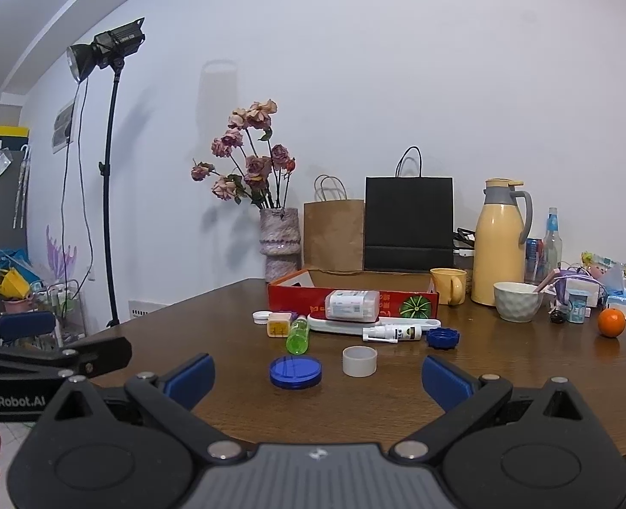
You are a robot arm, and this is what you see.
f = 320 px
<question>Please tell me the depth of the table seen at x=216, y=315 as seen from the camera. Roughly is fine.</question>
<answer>The picture puts the table seen at x=216, y=315 at a depth of 66 cm.</answer>
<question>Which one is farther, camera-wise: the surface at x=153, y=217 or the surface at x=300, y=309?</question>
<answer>Of the two, the surface at x=153, y=217 and the surface at x=300, y=309, the farther is the surface at x=153, y=217.</answer>
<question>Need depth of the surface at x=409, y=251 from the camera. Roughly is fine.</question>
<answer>The surface at x=409, y=251 lies at roughly 85 cm from the camera.</answer>
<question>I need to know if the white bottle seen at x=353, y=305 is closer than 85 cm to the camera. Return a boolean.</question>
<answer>true</answer>
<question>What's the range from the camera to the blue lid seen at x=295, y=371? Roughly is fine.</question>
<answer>The blue lid seen at x=295, y=371 appears at a camera distance of 37 cm.</answer>
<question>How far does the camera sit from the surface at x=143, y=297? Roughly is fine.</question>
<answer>Measured from the camera, the surface at x=143, y=297 is 138 cm away.</answer>
